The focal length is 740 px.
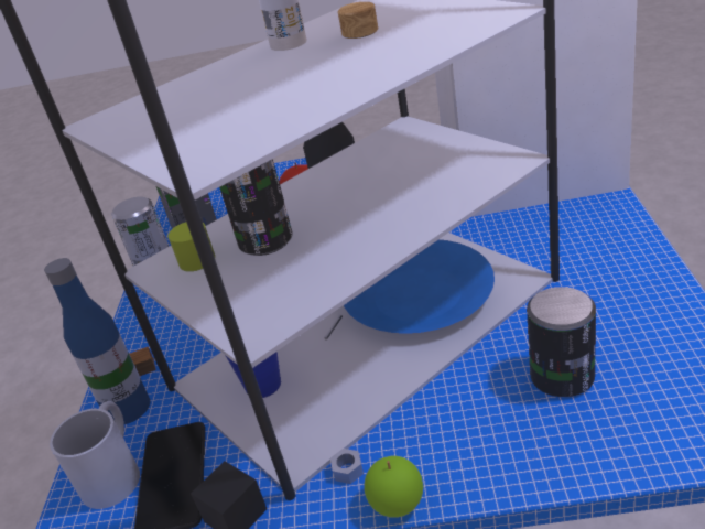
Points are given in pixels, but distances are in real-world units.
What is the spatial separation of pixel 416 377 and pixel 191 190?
432 millimetres

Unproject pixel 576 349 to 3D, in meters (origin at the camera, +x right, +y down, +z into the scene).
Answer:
(0.244, 0.093, 0.801)

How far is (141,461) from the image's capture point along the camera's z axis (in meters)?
0.882

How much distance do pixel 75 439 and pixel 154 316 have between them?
0.985ft

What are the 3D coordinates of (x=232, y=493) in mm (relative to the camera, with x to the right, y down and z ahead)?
(-123, 235, 756)

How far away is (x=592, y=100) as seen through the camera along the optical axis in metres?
1.091

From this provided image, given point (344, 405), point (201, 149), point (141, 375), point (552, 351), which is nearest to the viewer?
point (201, 149)

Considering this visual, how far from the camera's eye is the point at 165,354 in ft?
3.418

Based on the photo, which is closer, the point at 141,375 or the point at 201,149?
the point at 201,149

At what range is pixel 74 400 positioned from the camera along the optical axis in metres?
2.421

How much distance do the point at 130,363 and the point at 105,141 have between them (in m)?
0.319

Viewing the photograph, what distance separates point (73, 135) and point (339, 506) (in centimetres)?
47.3

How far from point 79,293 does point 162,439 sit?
0.203 metres

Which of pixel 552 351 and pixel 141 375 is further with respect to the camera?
pixel 141 375

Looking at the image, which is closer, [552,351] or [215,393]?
[552,351]

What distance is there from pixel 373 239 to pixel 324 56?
209 millimetres

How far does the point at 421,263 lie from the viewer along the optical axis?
42.95 inches

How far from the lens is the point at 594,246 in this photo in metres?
1.072

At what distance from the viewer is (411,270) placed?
1.085 metres

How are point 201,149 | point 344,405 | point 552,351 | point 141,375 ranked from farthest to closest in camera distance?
point 141,375 > point 344,405 > point 552,351 > point 201,149

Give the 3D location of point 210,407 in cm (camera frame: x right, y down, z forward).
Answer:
(-17.9, 18.0, 92.9)

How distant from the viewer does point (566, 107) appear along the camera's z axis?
109.5 cm

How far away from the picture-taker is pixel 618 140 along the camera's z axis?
44.51 inches
